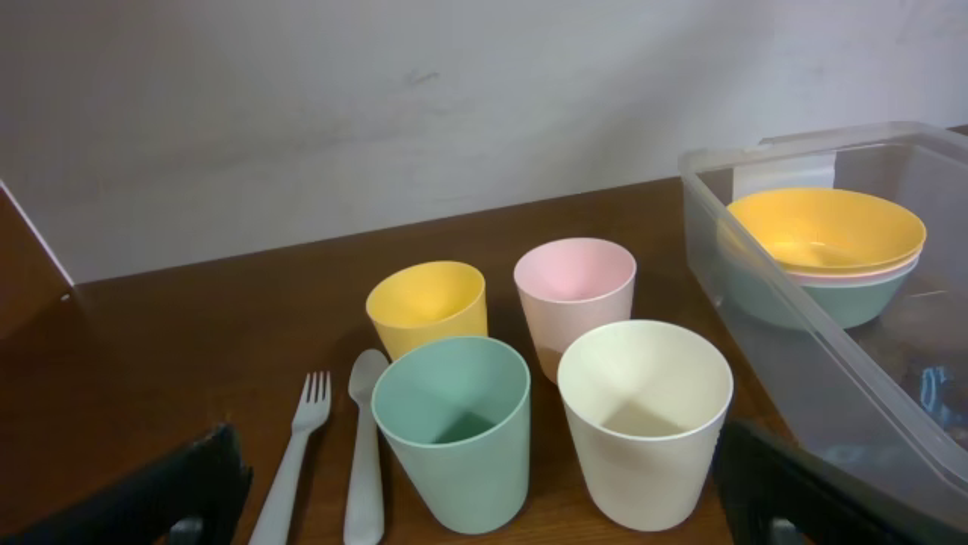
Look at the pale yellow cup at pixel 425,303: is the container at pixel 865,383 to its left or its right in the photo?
right

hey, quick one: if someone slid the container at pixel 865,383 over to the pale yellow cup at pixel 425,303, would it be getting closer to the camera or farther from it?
farther

